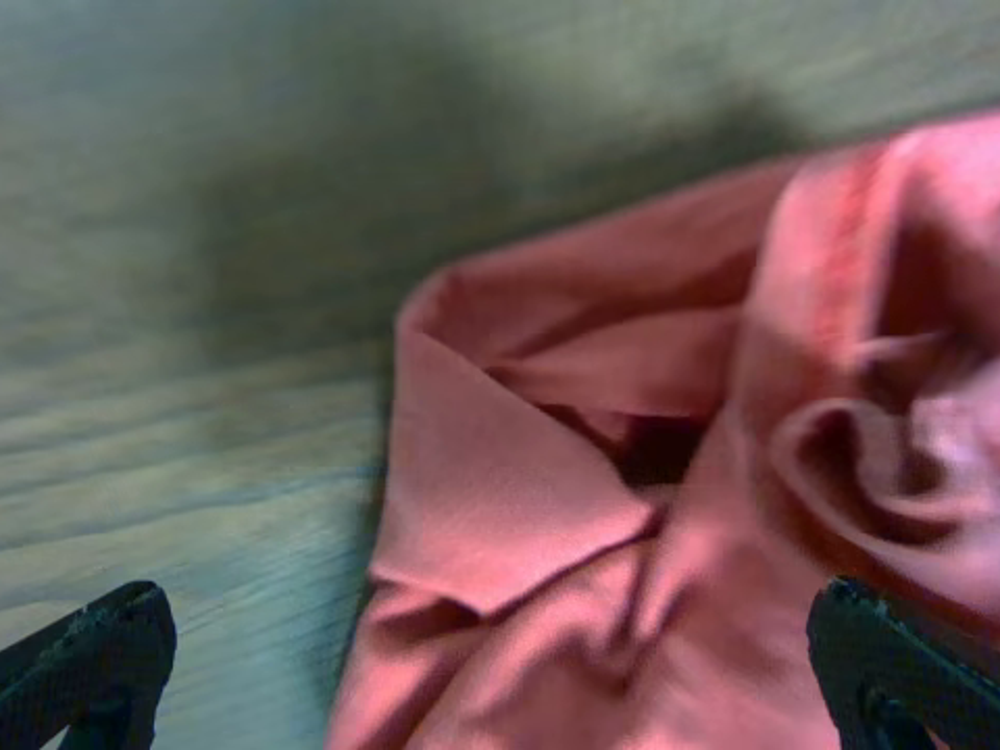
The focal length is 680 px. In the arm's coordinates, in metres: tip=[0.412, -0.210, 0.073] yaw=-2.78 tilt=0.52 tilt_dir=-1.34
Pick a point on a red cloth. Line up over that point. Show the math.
Red cloth: at (648, 434)
Where the gripper would land: (470, 532)
Offset right in the image ≈ 0.047 m
Offset up in the image ≈ 0.023 m
Image right, in the arm's axes = (cos(yaw), sin(yaw)) = (cos(-2.78), sin(-2.78)) = (-0.935, -0.354)
Image up, in the arm's axes = (-sin(yaw), cos(yaw)) = (0.354, -0.935)
Move = offset right * image right + offset up * image up = 0.047 * (-0.935, -0.354) + 0.023 * (0.354, -0.935) = (-0.036, -0.038) m
Goal = tip + move = (0.412, -0.210) + (-0.036, -0.038) = (0.376, -0.248) m
Distance to move = sqrt((-0.036)^2 + (-0.038)^2) = 0.052 m
Lined up before the move (within 0.02 m)? 0.052 >= 0.02, so no
